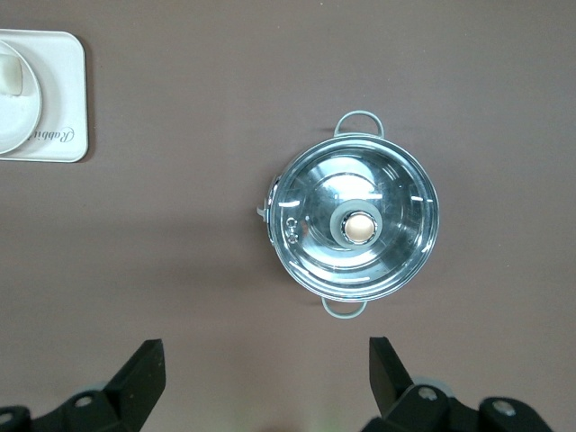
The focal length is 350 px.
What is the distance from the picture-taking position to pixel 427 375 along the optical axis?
67.1 cm

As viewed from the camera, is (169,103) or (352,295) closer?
(352,295)

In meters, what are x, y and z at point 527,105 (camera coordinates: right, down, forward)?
(0.410, -0.193, 0.595)

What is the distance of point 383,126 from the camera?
60.8 centimetres

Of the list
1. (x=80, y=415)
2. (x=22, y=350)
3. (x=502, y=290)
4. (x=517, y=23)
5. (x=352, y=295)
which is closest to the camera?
(x=80, y=415)

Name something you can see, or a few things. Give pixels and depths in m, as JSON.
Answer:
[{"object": "plate", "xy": [19, 113], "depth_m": 0.616}]

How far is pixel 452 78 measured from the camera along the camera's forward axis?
0.593 meters

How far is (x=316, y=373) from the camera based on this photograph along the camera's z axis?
67.8 cm

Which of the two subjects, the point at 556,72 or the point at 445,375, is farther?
the point at 445,375

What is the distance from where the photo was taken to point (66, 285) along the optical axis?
665 mm

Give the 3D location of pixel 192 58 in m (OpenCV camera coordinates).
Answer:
(-0.170, -0.275, 0.600)

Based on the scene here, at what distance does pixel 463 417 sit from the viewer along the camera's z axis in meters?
0.099

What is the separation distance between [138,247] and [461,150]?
0.612 m

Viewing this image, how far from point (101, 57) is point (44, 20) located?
0.366 feet

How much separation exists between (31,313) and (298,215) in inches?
22.22

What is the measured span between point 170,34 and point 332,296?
0.514 meters

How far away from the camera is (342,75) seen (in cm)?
59.7

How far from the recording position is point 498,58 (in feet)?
1.921
